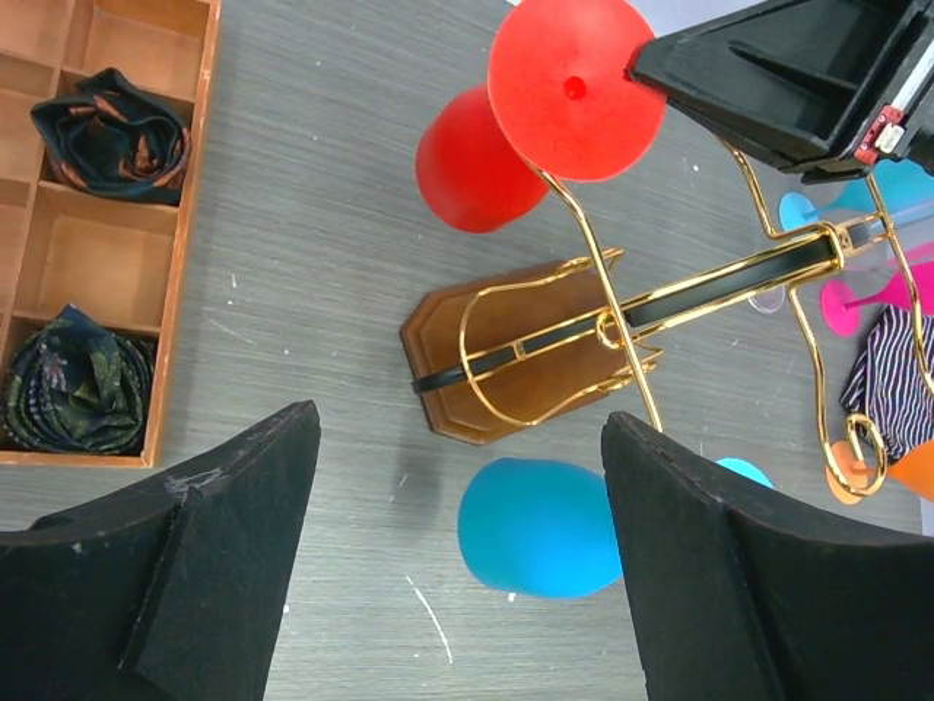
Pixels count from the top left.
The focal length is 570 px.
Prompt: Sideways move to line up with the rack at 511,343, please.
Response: 3.8 cm right.

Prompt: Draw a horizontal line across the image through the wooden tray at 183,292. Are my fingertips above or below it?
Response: Below.

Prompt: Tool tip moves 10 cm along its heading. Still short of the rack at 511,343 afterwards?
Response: Yes.

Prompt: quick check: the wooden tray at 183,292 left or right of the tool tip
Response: Left.

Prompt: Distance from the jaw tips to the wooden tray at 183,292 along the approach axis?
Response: About 21.5 cm.

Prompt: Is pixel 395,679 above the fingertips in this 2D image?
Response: No.

